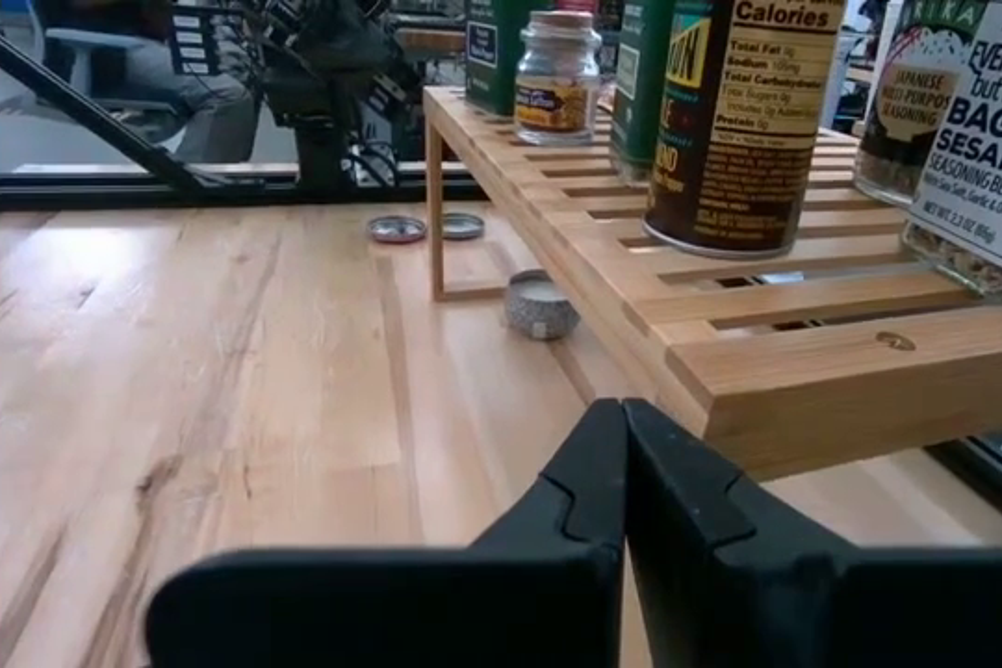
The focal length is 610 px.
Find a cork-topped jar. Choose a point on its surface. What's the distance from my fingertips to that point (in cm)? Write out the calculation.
Where the fingertips would meet: at (617, 436), depth ≈ 10.9 cm
Cork-topped jar: at (559, 65), depth ≈ 28.4 cm
Ahead = object depth - fingertip depth = 28.4 - 10.9 = 17.5 cm
Right of the fingertips ≈ -1.0 cm
Down from the fingertips ≈ -14.5 cm
Straight-line distance = √(ahead² + right² + down²) = √(17.5² + (-1.0)² + (-14.5)²) = 22.7 cm
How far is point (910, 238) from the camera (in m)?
0.19
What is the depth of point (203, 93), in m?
2.29
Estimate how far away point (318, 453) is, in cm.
33.6
